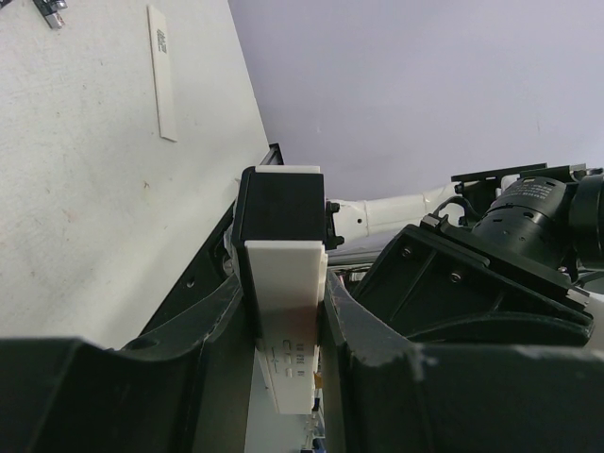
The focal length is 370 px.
What is the Euclidean distance between the surface at x=78, y=47 and the surface at x=425, y=128, in centimeters? Format: JSON -> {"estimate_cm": 62.9}
Please compare the surface at x=354, y=142 and the surface at x=81, y=274 and say which is nearer to the camera. Format: JSON -> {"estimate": "surface at x=81, y=274"}
Which is closest to the camera between the surface at x=78, y=47 and the surface at x=478, y=194? Format: JSON -> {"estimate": "surface at x=78, y=47"}
